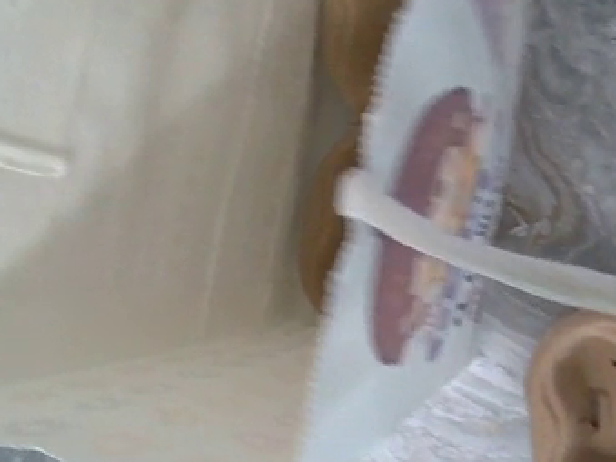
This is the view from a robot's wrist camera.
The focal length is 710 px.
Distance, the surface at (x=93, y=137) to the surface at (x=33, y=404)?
Approximately 8.5 cm.
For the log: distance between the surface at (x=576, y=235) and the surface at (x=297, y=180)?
Approximately 15.5 cm.
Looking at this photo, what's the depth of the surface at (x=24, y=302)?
Approximately 21.9 cm.
